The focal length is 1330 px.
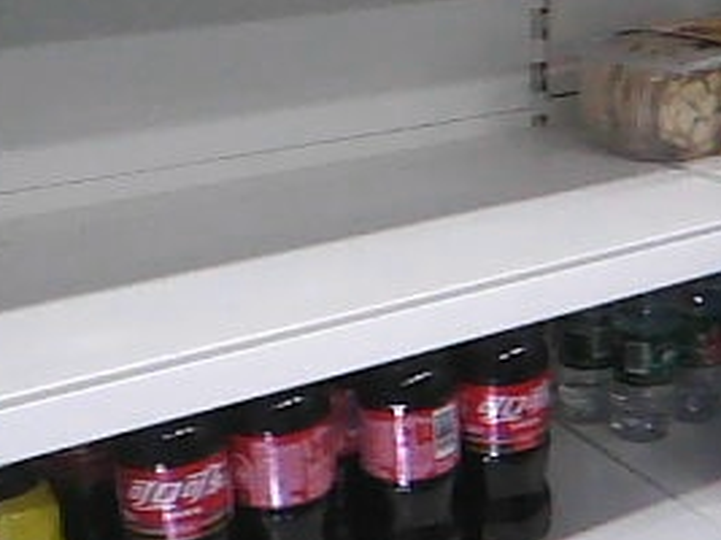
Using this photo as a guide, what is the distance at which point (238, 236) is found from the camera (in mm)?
956

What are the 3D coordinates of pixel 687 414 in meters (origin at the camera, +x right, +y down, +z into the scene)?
(0.315, 0.141, 1.266)

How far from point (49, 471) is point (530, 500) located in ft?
1.180

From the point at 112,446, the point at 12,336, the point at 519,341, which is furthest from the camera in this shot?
the point at 519,341

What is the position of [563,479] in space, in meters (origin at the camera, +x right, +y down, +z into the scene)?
(0.180, 0.189, 1.181)

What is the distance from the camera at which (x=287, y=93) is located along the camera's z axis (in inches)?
43.55

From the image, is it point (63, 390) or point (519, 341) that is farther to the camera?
point (519, 341)

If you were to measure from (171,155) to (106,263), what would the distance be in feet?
0.596

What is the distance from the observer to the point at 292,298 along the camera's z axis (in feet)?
2.726

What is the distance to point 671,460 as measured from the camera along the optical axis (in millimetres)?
1200

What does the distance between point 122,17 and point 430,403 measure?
369 millimetres

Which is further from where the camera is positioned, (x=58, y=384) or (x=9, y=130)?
(x=9, y=130)

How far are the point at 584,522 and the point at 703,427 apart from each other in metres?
0.214

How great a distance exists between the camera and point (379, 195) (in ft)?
3.368

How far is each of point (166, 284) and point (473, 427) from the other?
0.898ft

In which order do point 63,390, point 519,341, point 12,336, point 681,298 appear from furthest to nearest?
point 681,298 > point 519,341 > point 12,336 > point 63,390

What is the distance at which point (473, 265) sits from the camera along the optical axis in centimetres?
86.7

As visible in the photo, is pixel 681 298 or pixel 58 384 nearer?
pixel 58 384

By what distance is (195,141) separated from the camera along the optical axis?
1083 millimetres

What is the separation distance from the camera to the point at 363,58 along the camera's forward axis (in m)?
1.127

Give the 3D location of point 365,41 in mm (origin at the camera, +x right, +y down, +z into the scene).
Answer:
(5, -189, 1125)

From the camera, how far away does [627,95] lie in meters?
1.067

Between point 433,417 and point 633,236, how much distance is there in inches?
7.94
